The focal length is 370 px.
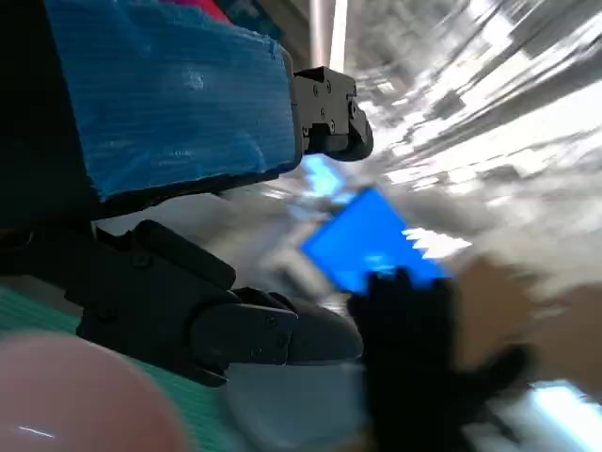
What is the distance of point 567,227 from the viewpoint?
12.318ft

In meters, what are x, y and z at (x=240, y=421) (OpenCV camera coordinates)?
(-0.184, 0.597, 1.135)

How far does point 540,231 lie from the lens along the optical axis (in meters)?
3.896

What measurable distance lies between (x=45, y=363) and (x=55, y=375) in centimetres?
1.8

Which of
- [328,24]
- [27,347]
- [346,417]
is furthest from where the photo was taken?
[328,24]

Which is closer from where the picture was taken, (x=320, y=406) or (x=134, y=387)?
(x=134, y=387)

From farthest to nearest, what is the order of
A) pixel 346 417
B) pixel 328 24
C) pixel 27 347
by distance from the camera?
1. pixel 328 24
2. pixel 346 417
3. pixel 27 347

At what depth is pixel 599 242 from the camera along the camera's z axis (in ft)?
11.857

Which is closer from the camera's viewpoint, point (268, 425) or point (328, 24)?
point (268, 425)

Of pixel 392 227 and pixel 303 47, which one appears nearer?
pixel 392 227

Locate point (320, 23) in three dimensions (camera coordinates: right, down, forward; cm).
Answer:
(25.6, -255.7, 456.7)

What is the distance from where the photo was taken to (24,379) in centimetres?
27.1

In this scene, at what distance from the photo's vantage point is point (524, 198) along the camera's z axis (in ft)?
13.025

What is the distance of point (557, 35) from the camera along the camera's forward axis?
2798mm

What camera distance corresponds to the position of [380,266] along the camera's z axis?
1347 mm

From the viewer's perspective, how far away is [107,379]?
0.322 metres

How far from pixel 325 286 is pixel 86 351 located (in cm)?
114.5

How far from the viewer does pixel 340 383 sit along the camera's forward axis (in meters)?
1.081

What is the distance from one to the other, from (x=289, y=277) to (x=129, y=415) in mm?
1003

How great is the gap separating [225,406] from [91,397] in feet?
3.035

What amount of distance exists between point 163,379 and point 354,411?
0.751 meters

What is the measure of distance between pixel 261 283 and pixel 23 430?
0.877 metres

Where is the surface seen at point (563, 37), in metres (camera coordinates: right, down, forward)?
(1.997, -1.444, 2.763)
